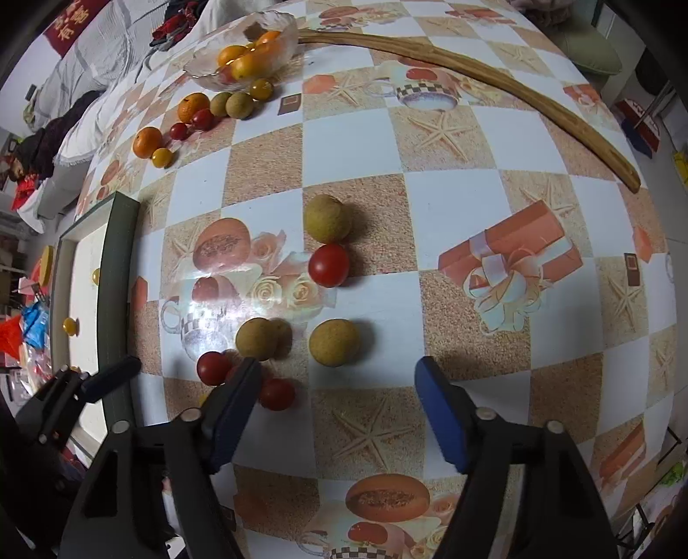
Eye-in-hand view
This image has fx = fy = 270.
[request] Is the spot at (227,121) farther from the camera than the spot at (539,297), or is it the other way around? Return JSON.
[reply] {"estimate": "spot at (227,121)"}
[request] Is the spot at (249,300) farther from the camera than the spot at (342,271), or is it the other way around? Return JSON.
[reply] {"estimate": "spot at (249,300)"}
[request] Is the spot at (426,445) farther from the camera than the spot at (415,109), or is it the other way around? Return JSON.
[reply] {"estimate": "spot at (415,109)"}
[request] What's the distance from my viewpoint to the spot at (510,125)? Give it in mm. Roughly is fine. Return JSON.
[reply] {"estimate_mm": 136}
[request] What is the Euclidean distance between the spot at (415,109) and the spot at (510,125)? Give it in mm. Roughly is fine. Return JSON.
[reply] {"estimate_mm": 74}
